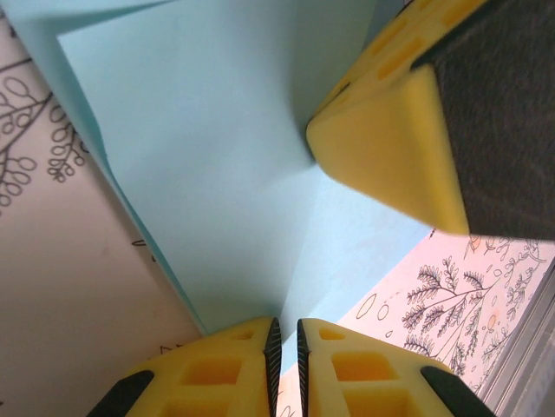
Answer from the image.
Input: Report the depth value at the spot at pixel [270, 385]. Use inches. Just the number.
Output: 3.0
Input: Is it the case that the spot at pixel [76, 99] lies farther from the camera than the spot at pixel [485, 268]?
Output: no
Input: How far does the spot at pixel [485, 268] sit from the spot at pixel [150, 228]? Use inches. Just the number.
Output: 6.7
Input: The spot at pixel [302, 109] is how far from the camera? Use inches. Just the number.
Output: 3.4
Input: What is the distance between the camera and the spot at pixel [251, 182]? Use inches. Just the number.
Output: 3.2
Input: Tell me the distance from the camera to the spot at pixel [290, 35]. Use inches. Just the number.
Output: 3.2
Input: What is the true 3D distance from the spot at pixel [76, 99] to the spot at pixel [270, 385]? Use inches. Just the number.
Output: 2.7
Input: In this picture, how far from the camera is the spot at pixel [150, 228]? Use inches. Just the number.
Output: 2.7
